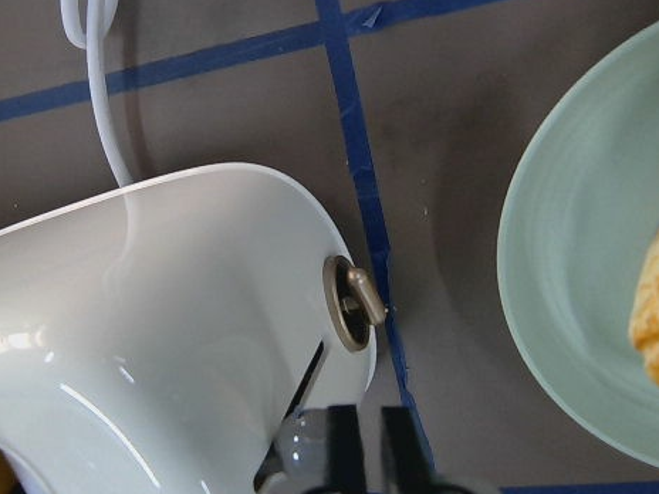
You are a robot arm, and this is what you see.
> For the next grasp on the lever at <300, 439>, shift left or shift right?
left
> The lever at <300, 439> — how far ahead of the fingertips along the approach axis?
roughly 1.3 centimetres
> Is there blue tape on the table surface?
Yes, strips of blue tape run across the table.
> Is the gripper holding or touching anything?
The gripper's fingers look empty, though they are close to the black lever on the white appliance, and contact with it is hard to rule out.
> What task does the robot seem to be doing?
It seems to be reaching for the controls at the end of a shiny white appliance, perhaps to work its lever, though the exact goal isn't clear.
